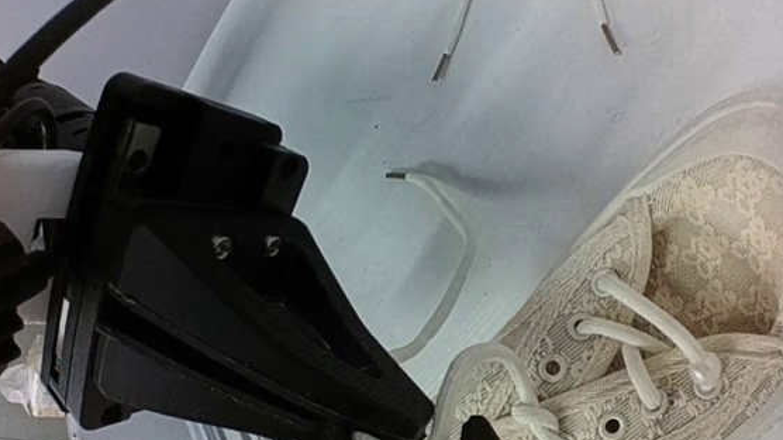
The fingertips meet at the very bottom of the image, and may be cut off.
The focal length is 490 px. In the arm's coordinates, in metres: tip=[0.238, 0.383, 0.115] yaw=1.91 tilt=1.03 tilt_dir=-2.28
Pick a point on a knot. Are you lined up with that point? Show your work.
Knot: pixel (537, 418)
Spot straight below the gripper: (425, 432)
Error right in the image ≈ 0.004 m
Error up in the image ≈ -0.001 m
Image right, in the arm's axes = (cos(yaw), sin(yaw)) = (cos(1.91), sin(1.91)) = (-0.333, 0.943)
Image up, in the arm's axes = (-sin(yaw), cos(yaw)) = (-0.943, -0.333)
Move = error right × image right + error up × image up = 0.004 × (-0.333, 0.943) + (-0.001) × (-0.943, -0.333) = (0.000, 0.004) m
Target = tip + move = (0.238, 0.383) + (0.000, 0.004) = (0.238, 0.387) m
Length of the move = √(0.000² + 0.004²) = 0.004 m
Lined up (within 0.02 m)? 0.004 < 0.02, so yes
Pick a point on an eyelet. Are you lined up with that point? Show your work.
Eyelet: pixel (552, 365)
Spot straight below the gripper: (425, 432)
Error right in the image ≈ 0.006 m
Error up in the image ≈ 0.014 m
Image right, in the arm's axes = (cos(yaw), sin(yaw)) = (cos(1.91), sin(1.91)) = (-0.333, 0.943)
Image up, in the arm's axes = (-sin(yaw), cos(yaw)) = (-0.943, -0.333)
Move = error right × image right + error up × image up = 0.006 × (-0.333, 0.943) + 0.014 × (-0.943, -0.333) = (-0.015, 0.001) m
Target = tip + move = (0.238, 0.383) + (-0.015, 0.001) = (0.223, 0.384) m
Length of the move = √((-0.015)² + 0.001²) = 0.015 m
Lined up (within 0.02 m)? 0.015 < 0.02, so yes
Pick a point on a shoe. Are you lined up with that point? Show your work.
Shoe: pixel (721, 267)
Spot straight below the gripper: (425, 432)
Error right in the image ≈ 0.060 m
Error up in the image ≈ 0.038 m
Image right, in the arm's axes = (cos(yaw), sin(yaw)) = (cos(1.91), sin(1.91)) = (-0.333, 0.943)
Image up, in the arm's axes = (-sin(yaw), cos(yaw)) = (-0.943, -0.333)
Move = error right × image right + error up × image up = 0.060 × (-0.333, 0.943) + 0.038 × (-0.943, -0.333) = (-0.056, 0.044) m
Target = tip + move = (0.238, 0.383) + (-0.056, 0.044) = (0.182, 0.427) m
Length of the move = √((-0.056)² + 0.044²) = 0.071 m
Lined up (within 0.02 m)? 0.071 ≥ 0.02, so no
